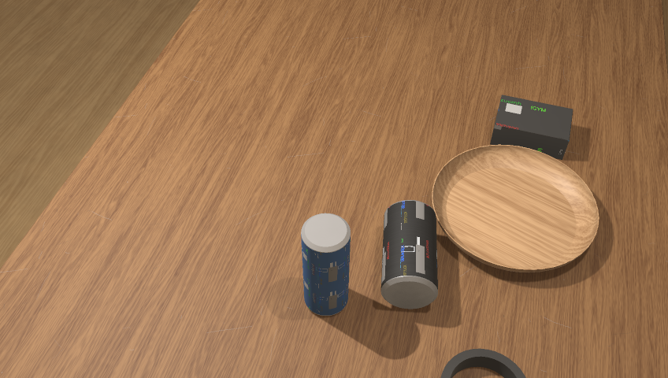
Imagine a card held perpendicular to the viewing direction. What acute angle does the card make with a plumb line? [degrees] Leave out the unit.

48

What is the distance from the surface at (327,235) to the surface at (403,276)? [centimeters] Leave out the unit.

11.1

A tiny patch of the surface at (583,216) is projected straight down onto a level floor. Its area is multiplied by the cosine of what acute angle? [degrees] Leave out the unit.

36

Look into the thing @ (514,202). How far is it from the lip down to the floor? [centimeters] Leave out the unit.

2.4

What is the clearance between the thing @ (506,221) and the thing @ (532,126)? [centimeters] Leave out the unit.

2.0

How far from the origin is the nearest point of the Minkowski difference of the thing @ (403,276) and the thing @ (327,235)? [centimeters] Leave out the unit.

3.8

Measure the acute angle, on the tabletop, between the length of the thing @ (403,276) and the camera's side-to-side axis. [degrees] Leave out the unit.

85

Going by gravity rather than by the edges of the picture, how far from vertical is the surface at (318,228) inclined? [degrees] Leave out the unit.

90

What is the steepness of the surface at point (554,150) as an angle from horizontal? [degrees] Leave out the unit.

90

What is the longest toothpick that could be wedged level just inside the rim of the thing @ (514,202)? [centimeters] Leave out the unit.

21.3

